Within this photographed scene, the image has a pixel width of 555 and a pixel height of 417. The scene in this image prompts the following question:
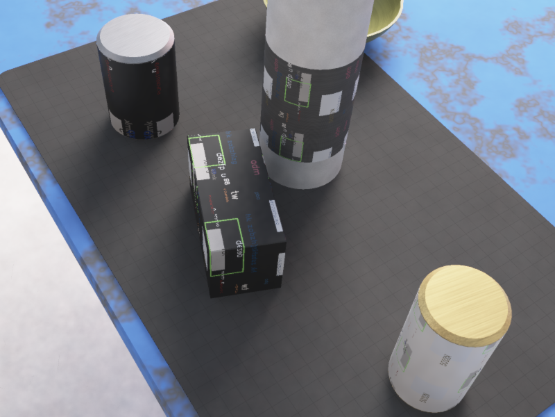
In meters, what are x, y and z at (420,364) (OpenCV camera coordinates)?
(0.105, 0.115, 0.510)

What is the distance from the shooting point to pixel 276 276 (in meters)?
0.61

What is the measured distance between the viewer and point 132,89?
667mm

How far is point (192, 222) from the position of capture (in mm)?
664

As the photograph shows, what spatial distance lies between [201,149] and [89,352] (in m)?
0.75

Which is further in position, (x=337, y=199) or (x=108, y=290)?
(x=337, y=199)

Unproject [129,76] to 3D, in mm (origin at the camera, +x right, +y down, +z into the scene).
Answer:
(-140, -125, 654)

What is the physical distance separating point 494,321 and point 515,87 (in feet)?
1.41

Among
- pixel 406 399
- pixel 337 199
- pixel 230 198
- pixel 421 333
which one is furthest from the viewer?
pixel 337 199

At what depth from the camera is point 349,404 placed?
22.04 inches

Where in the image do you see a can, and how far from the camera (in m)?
(448, 337), 0.468 m

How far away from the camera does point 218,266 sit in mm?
575

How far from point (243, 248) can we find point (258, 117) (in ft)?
0.78

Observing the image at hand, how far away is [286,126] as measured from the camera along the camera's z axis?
63.6 centimetres

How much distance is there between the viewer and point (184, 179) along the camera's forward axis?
2.286 ft

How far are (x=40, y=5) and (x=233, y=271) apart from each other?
487mm

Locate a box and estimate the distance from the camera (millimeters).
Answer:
[235,213], 582 millimeters

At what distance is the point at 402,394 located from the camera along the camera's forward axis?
21.88 inches

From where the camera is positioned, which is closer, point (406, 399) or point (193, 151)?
point (406, 399)
